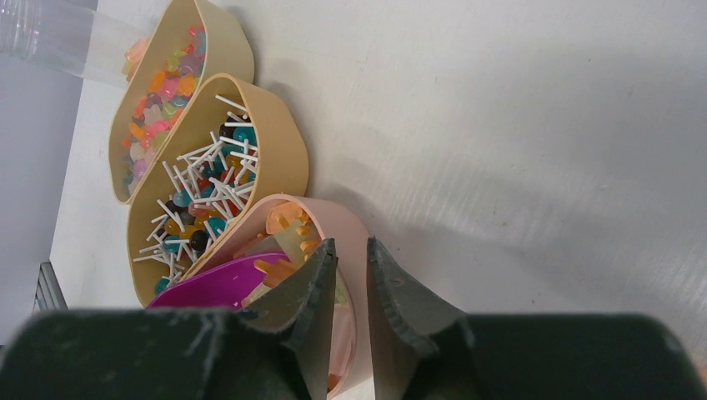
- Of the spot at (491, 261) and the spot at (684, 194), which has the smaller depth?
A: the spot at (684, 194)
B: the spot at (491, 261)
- A
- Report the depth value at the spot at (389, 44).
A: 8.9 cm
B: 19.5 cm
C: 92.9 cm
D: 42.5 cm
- B
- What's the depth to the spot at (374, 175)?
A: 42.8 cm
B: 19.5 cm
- B
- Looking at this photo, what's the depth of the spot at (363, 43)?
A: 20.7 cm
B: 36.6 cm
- A
